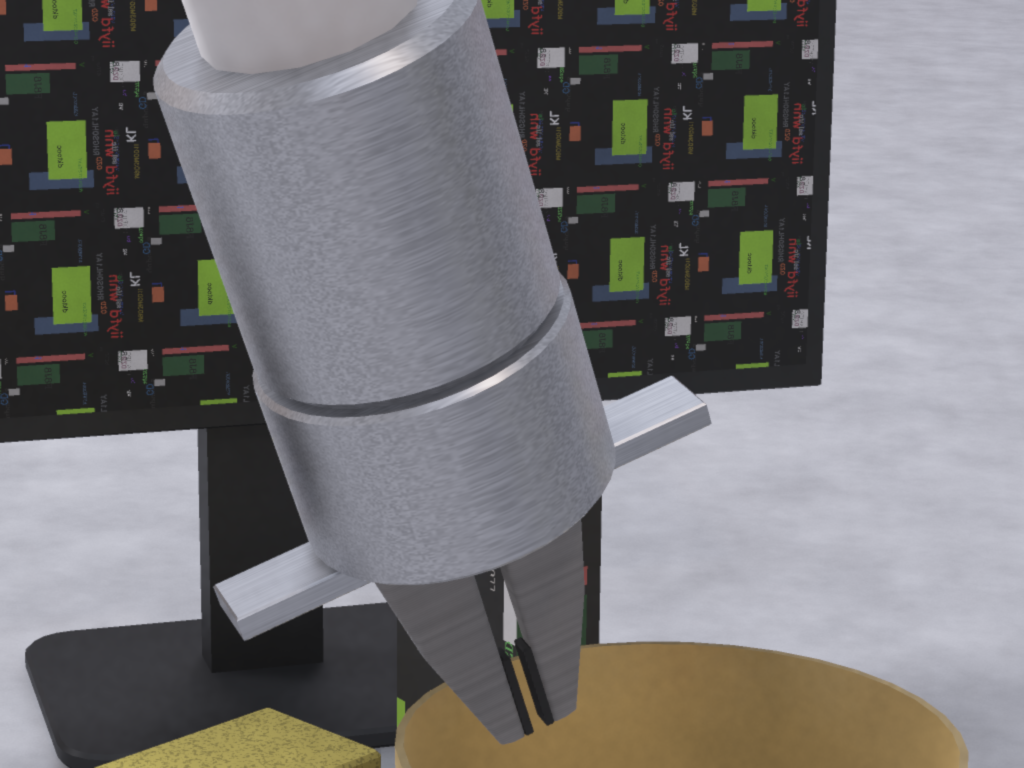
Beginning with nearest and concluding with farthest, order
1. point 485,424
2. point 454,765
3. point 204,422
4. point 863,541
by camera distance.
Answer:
point 485,424, point 454,765, point 204,422, point 863,541

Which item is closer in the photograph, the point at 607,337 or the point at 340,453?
the point at 340,453

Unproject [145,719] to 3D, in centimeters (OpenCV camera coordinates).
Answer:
(-16.8, 15.4, 124.4)

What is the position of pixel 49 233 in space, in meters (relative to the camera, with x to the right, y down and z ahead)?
(-0.208, -0.068, 1.217)

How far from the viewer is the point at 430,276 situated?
526 mm

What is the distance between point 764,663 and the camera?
3.403ft

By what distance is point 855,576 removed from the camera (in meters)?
1.482

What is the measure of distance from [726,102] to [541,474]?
2.508ft

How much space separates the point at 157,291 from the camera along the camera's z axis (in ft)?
4.062

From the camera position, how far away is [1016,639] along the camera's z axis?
1.387 meters

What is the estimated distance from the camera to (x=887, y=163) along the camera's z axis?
2.737 metres

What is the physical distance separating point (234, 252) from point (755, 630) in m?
0.896

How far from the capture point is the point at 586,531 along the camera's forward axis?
1058 millimetres

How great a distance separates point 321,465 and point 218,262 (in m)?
0.046

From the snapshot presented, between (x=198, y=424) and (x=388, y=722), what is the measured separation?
0.164 m

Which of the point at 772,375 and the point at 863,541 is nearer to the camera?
the point at 772,375

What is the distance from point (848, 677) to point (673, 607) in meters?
0.414

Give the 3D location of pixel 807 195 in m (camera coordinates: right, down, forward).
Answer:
(0.144, -0.092, 1.320)

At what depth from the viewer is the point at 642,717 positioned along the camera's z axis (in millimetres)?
1050

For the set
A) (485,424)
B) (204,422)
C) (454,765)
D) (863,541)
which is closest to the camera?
(485,424)

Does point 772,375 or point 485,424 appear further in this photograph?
point 772,375

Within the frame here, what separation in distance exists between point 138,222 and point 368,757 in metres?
0.273

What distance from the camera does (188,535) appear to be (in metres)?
1.541
